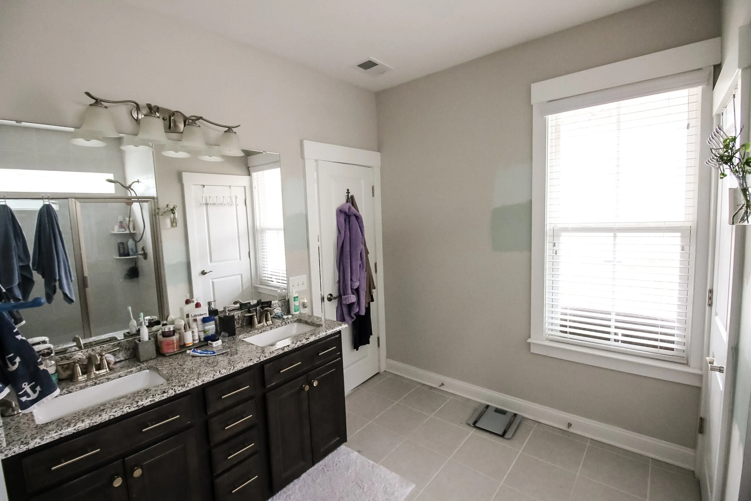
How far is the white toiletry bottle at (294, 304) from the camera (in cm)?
265.2
